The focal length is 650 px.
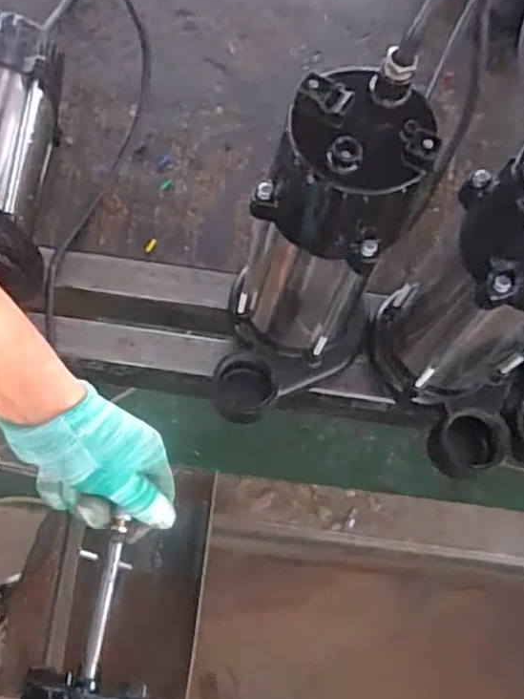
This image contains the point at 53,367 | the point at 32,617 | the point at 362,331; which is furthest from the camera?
the point at 362,331

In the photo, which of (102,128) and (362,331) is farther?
(102,128)

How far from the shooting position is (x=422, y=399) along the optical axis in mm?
560

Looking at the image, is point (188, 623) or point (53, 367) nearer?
point (53, 367)

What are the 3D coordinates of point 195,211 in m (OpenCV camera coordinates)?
(-0.068, -0.126, 0.652)

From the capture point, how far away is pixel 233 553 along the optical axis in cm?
61.1

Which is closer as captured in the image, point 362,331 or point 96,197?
point 362,331

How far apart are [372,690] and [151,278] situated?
479 millimetres

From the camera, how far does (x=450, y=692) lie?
646 mm

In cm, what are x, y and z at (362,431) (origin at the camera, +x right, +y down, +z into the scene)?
(19.7, 17.4, 134.2)

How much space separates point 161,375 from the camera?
588mm

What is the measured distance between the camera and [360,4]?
0.74m

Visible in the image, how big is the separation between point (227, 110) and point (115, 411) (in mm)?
377

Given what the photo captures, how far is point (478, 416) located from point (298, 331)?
0.531 ft

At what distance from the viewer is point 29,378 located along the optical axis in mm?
404

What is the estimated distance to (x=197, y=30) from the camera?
2.425ft

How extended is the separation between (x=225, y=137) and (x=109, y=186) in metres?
0.12

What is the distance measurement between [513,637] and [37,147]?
654mm

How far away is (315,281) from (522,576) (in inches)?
13.99

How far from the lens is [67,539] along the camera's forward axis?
19.62 inches

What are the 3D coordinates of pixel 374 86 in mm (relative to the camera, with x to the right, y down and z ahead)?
(60, -144, 416)

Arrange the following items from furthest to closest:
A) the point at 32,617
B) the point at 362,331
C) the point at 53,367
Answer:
the point at 362,331 → the point at 32,617 → the point at 53,367

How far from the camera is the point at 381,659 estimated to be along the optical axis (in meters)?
0.67
